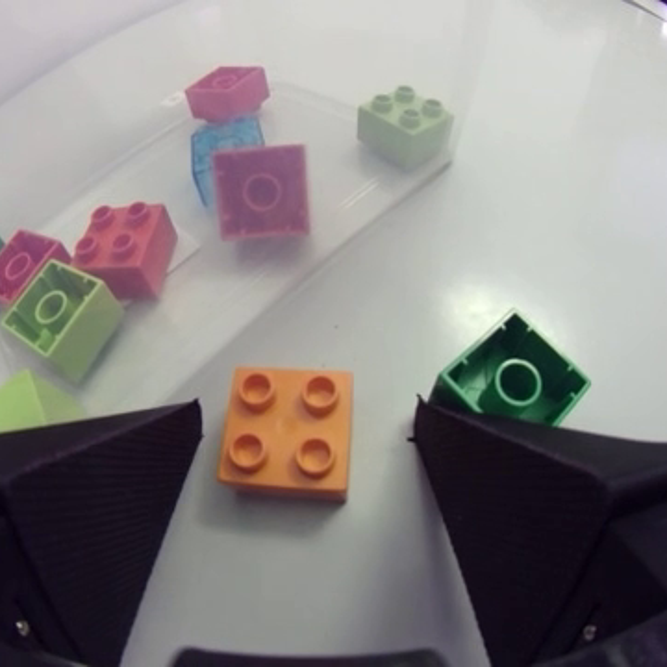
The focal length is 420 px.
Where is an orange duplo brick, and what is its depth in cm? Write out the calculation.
Position in the image: (288, 430)
Edges: (225, 426), (348, 437)
Size in pixels = √((348 - 225)² + (437 - 426)²) = 123 px
True size ≈ 3.1 cm
Distance from the camera = focal length · true size / size in pixels = 420 · 3.1 / 123 = 10.6 cm
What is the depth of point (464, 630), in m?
0.079
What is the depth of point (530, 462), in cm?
5.5
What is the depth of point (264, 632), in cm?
8.5
